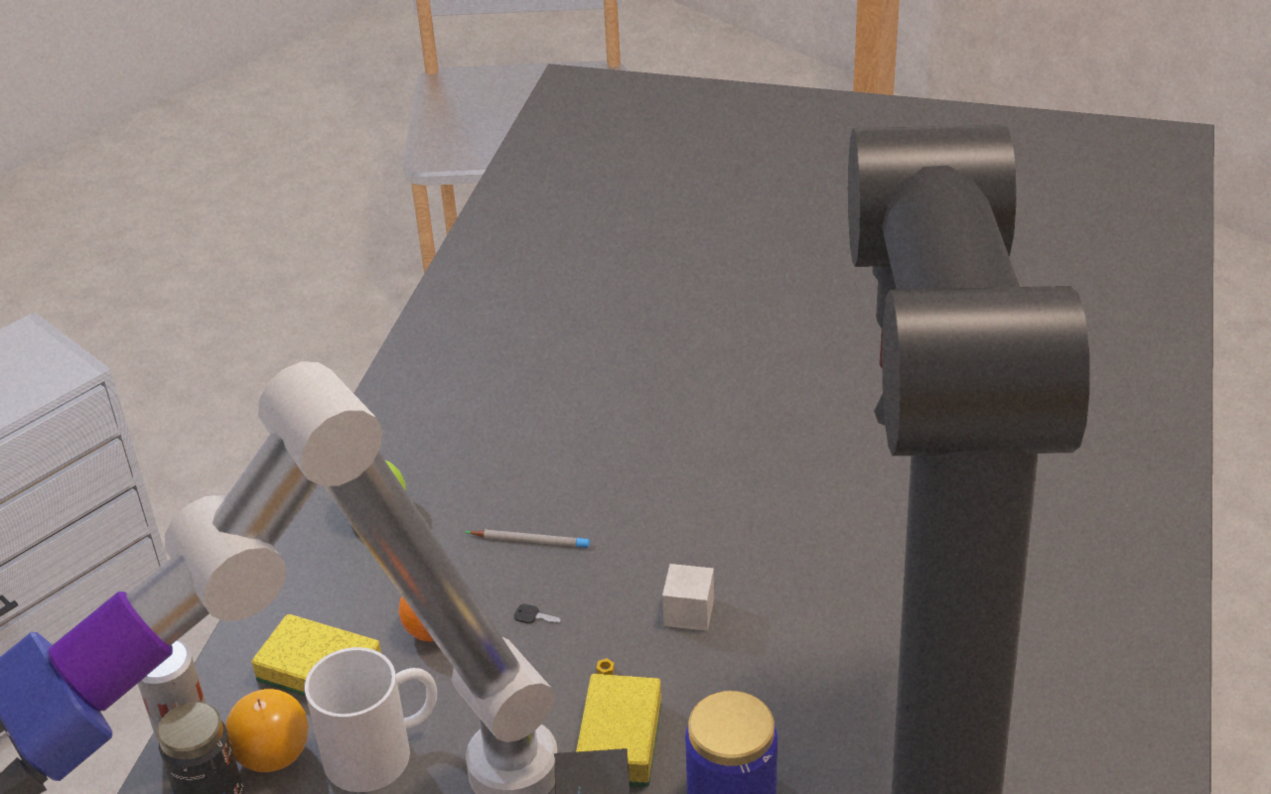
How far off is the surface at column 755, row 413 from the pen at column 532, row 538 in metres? About 0.32 m
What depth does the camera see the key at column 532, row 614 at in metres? About 1.78 m
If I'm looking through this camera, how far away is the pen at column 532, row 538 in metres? About 1.86 m
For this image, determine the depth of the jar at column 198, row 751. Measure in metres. About 1.54 m
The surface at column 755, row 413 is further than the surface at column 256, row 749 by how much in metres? About 0.42 m
